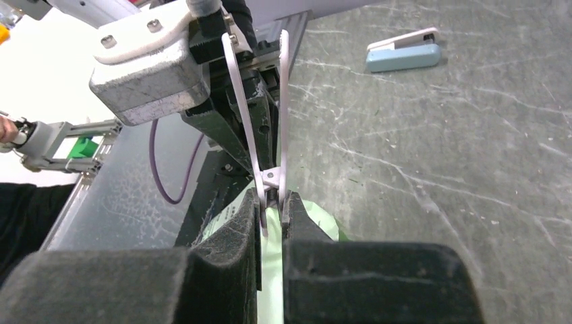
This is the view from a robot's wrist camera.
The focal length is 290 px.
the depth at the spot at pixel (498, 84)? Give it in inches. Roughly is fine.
14 in.
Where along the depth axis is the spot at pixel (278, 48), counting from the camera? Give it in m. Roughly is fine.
0.17 m.
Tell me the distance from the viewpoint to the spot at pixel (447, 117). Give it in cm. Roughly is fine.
38 cm.
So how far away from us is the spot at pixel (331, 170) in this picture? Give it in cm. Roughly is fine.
42 cm.
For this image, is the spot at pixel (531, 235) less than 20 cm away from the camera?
No.
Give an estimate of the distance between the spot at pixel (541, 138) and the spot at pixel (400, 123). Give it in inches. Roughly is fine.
6 in.
